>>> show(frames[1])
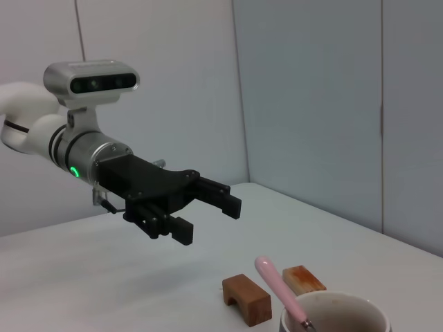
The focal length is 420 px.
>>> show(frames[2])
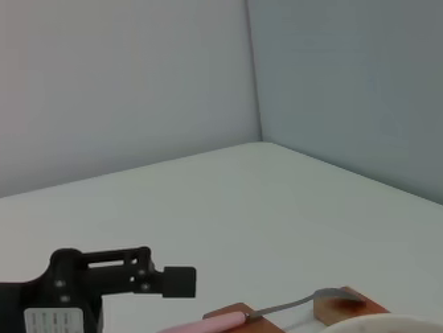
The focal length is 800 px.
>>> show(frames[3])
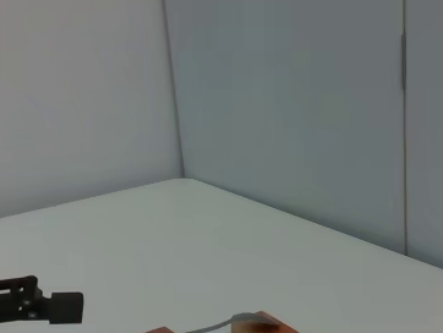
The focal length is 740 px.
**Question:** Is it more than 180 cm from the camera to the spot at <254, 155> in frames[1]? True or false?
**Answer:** False.

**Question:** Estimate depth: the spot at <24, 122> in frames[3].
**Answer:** The spot at <24, 122> in frames[3] lies at roughly 90.5 cm from the camera.

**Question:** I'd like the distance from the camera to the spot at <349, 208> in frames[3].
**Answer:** The spot at <349, 208> in frames[3] lies at roughly 74.4 cm from the camera.

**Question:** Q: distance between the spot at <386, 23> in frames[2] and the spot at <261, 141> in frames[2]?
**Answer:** A straight line from the spot at <386, 23> in frames[2] to the spot at <261, 141> in frames[2] would be 31.6 cm long.

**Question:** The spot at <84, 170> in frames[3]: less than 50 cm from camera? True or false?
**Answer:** False.

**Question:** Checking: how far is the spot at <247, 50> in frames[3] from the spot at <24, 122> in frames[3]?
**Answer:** The distance of the spot at <247, 50> in frames[3] from the spot at <24, 122> in frames[3] is about 28.8 cm.

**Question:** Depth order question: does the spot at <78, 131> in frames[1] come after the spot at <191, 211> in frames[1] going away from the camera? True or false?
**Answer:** False.

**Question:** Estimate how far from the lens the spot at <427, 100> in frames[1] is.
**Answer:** The spot at <427, 100> in frames[1] has a depth from the camera of 54.4 cm.

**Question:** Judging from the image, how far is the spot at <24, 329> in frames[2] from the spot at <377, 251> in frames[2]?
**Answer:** Straight-line distance, the spot at <24, 329> in frames[2] to the spot at <377, 251> in frames[2]: 31.6 cm.

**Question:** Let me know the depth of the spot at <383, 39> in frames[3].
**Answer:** From the lens, the spot at <383, 39> in frames[3] is about 65.2 cm away.

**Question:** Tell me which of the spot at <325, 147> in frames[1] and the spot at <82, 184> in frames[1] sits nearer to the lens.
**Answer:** Looking at the spot at <325, 147> in frames[1] and the spot at <82, 184> in frames[1], what sits nearer the lens is the spot at <325, 147> in frames[1].

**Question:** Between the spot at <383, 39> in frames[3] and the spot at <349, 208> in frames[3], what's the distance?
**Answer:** The 3D distance between the spot at <383, 39> in frames[3] and the spot at <349, 208> in frames[3] comes to 17.9 cm.

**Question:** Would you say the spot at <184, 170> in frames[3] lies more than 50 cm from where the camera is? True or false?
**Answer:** True.

